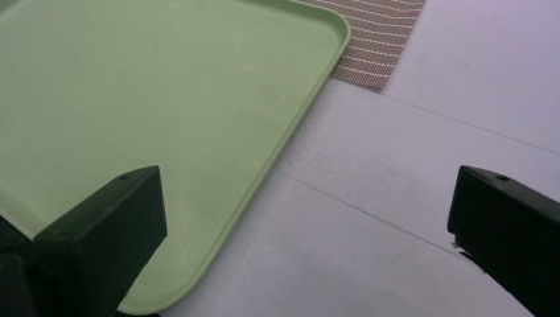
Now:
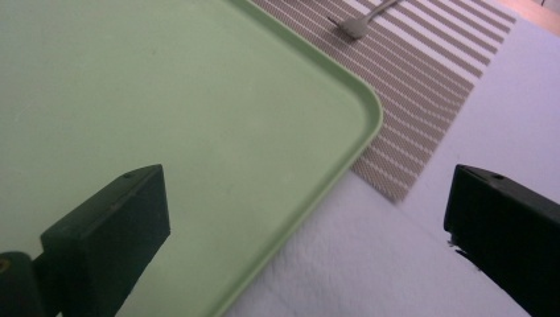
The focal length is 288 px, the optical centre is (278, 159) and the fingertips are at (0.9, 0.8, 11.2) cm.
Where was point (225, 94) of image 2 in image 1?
[219, 55]
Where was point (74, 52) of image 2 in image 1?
[98, 63]
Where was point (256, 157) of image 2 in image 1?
[255, 90]
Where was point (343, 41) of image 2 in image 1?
out of view
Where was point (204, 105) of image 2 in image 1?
[204, 67]
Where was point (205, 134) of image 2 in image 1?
[211, 86]
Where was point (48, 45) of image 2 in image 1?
[79, 64]
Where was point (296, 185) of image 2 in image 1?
[290, 100]
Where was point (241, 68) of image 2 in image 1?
[227, 33]
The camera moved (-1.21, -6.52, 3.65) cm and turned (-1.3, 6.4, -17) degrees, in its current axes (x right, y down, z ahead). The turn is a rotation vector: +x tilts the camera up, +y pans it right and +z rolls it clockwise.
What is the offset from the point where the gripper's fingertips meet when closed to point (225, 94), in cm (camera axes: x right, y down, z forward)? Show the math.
In image 1: (219, 55)
Lens distortion: small
With the camera's turn undone = (219, 55) rotated by (1.3, -6.4, 17) degrees = (220, 27)
Disparity in y = 27 - 94 = -67 px
Pixels from centre = 27 - 159 = -132 px
Depth = (focal length * move down - pixels from centre * move ahead) / disparity = (288 * (-6.52) - (-132) * 3.65) / (-67) = (-1877.76 - (-481.8)) / (-67) = -1395.96 / (-67) = 20.8 cm
Right of the camera = (x - centre x) * depth / focal length = (225 - 278) * 20.8 / 288 = -3.8 cm
Down from the camera = (y - centre y) * depth / focal length = (94 - 159) * 20.8 / 288 = -4.7 cm
Offset = (right, down, depth) - fingertips = (-3.8, -4.7, 20.8) - (0.9, 0.8, 11.2) = (-4.7, -5.5, 9.6) cm
Between the fingers? no
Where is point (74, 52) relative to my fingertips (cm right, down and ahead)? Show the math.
In image 1: (98, 63)
Lens distortion: small
With the camera's turn undone = (98, 63) rotated by (1.3, -6.4, 17) degrees = (90, -10)
Disparity in y = -10 - 52 = -62 px
Pixels from centre = -10 - 159 = -169 px
Depth = (focal length * move down - pixels from centre * move ahead) / disparity = (288 * (-6.52) - (-169) * 3.65) / (-62) = (-1877.76 - (-616.85)) / (-62) = -1260.91 / (-62) = 20.3 cm
Right of the camera: about -14.6 cm
Down from the camera: about -7.7 cm
Offset = (right, down, depth) - fingertips = (-14.6, -7.7, 20.3) - (0.9, 0.8, 11.2) = (-15.5, -8.5, 9.1) cm
Between the fingers? no
